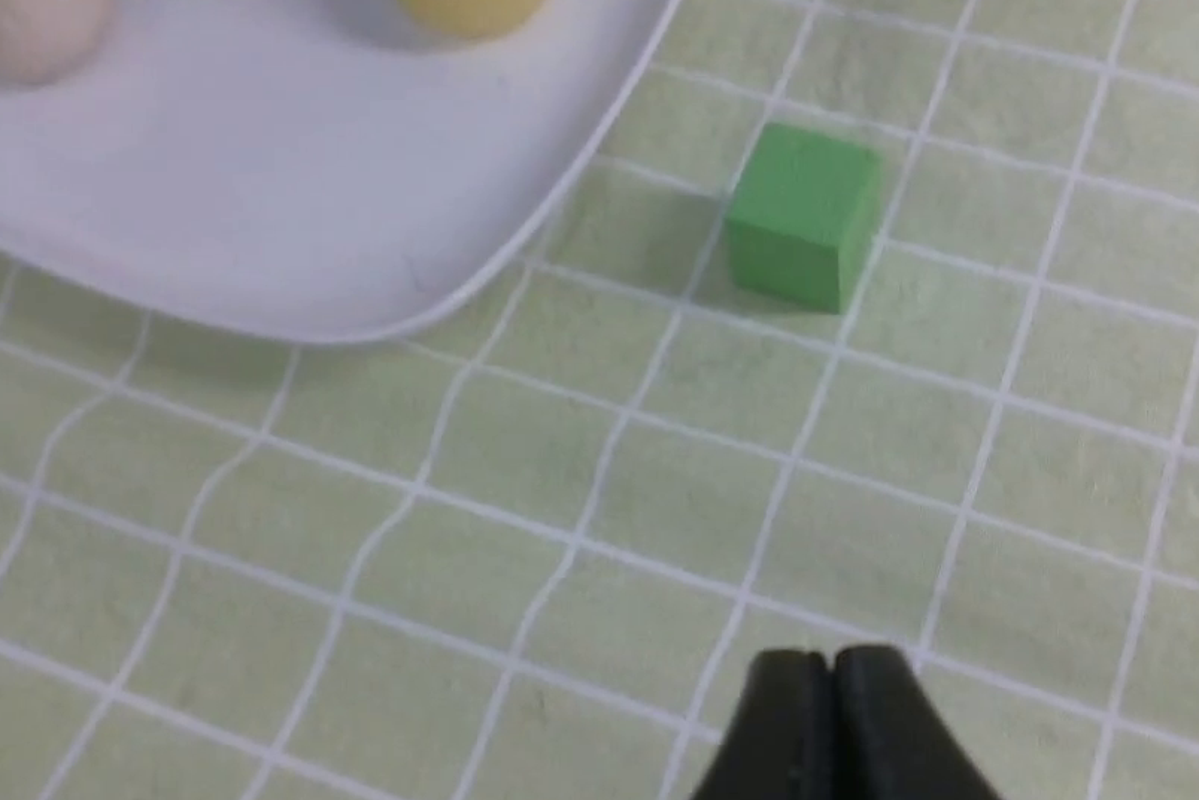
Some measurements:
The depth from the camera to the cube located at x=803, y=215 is 36.6 cm.
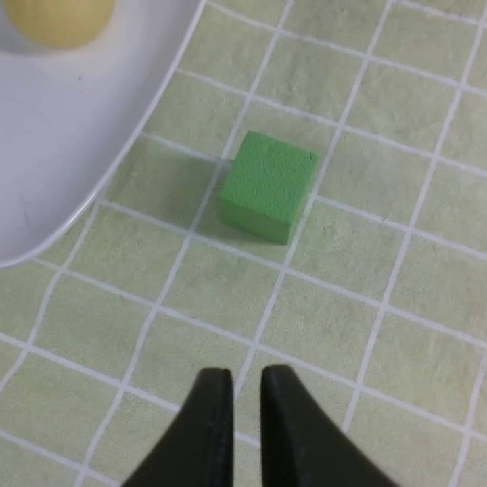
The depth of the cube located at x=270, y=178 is 26.4 cm.
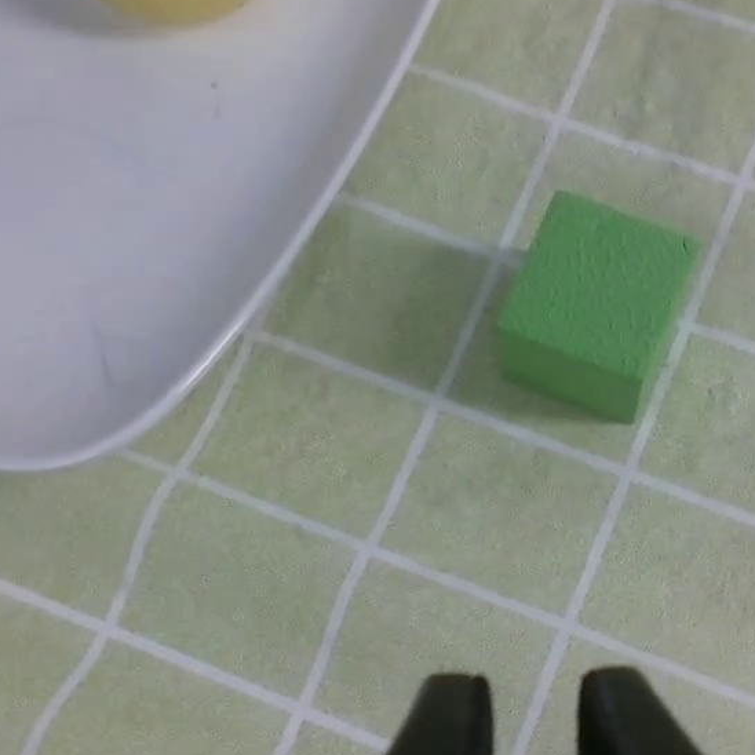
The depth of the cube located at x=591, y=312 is 26.3 cm.
